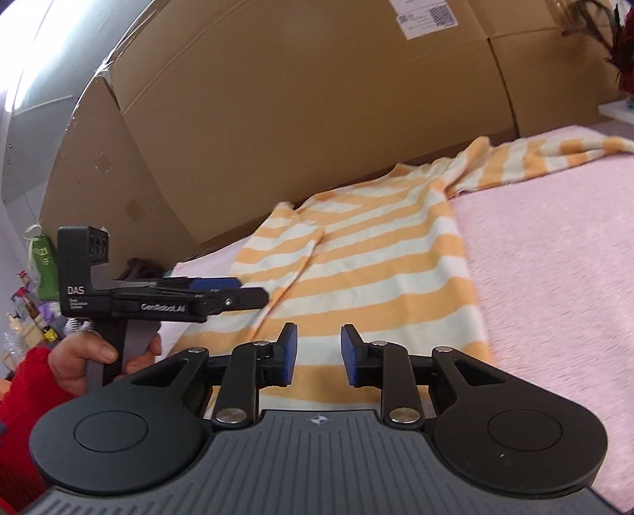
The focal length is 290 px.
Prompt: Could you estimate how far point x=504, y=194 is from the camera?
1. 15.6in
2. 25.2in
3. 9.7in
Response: 3. 9.7in

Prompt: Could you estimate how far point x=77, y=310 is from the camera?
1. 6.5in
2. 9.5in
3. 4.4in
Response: 1. 6.5in

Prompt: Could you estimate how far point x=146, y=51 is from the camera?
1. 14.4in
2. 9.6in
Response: 1. 14.4in

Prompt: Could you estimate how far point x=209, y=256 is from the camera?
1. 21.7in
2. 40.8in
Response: 1. 21.7in

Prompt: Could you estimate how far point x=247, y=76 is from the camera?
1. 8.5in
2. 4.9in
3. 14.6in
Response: 3. 14.6in

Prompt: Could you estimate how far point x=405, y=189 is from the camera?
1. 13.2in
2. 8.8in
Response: 1. 13.2in

